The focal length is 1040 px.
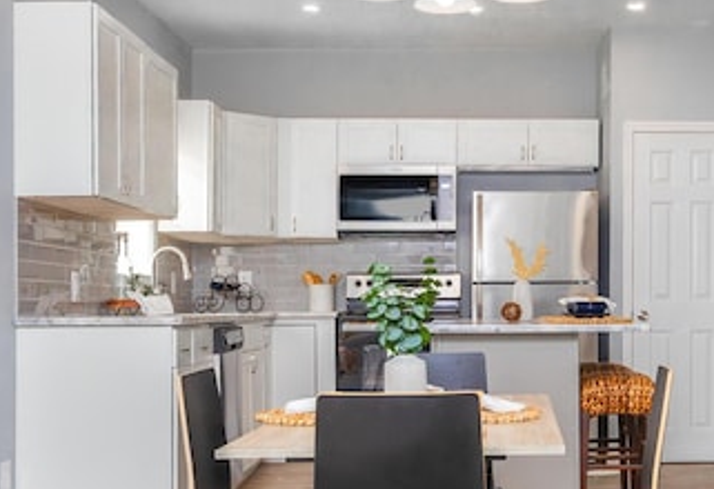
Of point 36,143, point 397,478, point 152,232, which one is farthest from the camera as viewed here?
point 152,232

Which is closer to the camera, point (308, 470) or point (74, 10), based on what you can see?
point (74, 10)

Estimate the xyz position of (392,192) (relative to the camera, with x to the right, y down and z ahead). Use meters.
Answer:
(0.22, -0.31, 6.37)

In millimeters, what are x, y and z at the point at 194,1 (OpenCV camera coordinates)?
(-843, -1267, 5592)

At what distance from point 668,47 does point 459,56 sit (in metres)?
1.31

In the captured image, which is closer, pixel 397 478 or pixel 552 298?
pixel 397 478

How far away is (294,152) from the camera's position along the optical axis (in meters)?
6.45

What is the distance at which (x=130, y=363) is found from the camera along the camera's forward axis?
3.87 metres

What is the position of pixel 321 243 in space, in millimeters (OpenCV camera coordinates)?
(-224, -4, 6687)

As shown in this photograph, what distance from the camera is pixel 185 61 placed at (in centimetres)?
663

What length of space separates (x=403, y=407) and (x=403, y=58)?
492cm

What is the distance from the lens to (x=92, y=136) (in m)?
3.92

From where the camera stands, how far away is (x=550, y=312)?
19.9ft

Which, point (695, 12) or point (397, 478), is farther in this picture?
point (695, 12)

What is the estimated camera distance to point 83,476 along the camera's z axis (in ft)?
12.6

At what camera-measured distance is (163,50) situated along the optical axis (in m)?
6.09

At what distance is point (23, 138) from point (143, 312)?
1097 millimetres

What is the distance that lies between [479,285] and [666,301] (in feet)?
3.57

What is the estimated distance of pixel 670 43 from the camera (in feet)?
19.8

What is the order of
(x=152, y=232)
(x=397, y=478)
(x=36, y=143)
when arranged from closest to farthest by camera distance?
(x=397, y=478)
(x=36, y=143)
(x=152, y=232)

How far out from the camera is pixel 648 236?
19.8ft

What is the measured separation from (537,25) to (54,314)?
3249mm

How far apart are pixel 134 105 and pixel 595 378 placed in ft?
7.86
